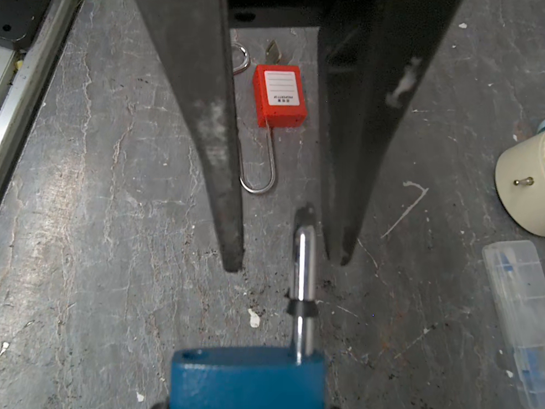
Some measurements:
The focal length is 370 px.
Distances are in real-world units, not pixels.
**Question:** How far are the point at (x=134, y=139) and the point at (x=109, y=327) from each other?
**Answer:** Roughly 13.4 cm

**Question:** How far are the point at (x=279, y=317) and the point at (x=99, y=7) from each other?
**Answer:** Roughly 28.7 cm

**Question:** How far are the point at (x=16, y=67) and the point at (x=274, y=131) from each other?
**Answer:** Roughly 21.4 cm

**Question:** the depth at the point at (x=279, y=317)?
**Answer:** Roughly 27.9 cm

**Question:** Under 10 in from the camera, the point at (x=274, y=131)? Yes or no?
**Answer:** No

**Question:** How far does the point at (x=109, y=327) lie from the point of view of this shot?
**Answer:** Roughly 24.6 cm

